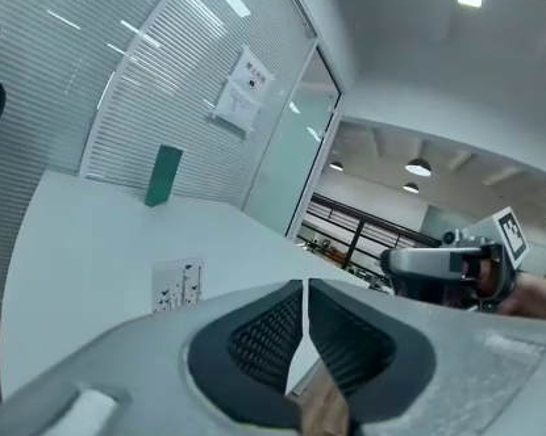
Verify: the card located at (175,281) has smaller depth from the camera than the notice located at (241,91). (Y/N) Y
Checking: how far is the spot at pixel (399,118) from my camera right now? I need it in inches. I'd say 72.9 inches.
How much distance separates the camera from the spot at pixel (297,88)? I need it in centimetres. The depth is 154.6 centimetres.
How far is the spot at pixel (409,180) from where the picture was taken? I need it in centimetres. Around 437.6 centimetres.
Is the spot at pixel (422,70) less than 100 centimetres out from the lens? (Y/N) N
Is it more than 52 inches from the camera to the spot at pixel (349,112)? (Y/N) Y
